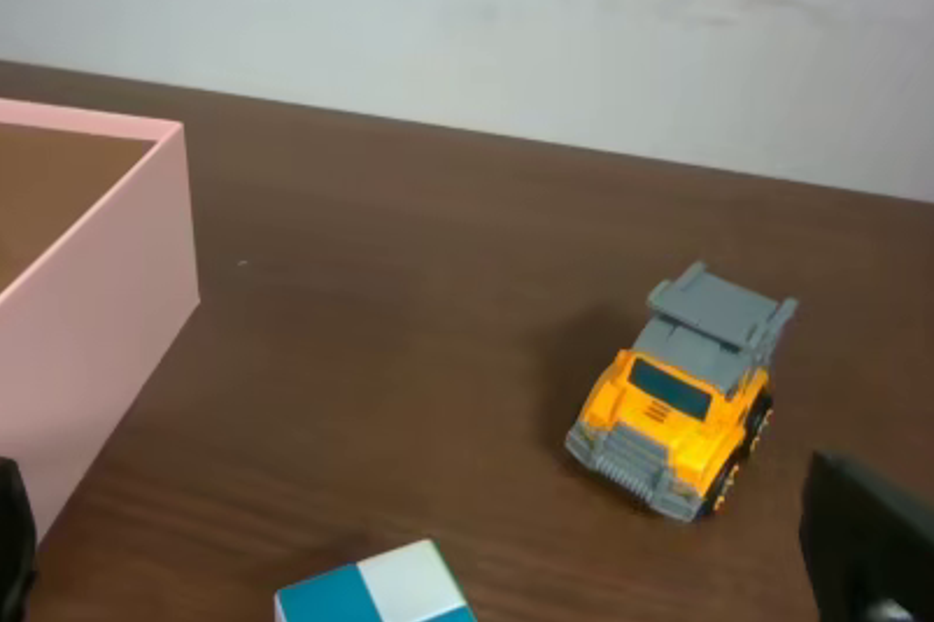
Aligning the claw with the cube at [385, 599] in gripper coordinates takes 0.3 centimetres to the left and 11.3 centimetres down.
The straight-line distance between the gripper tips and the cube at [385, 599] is 13.6 centimetres.
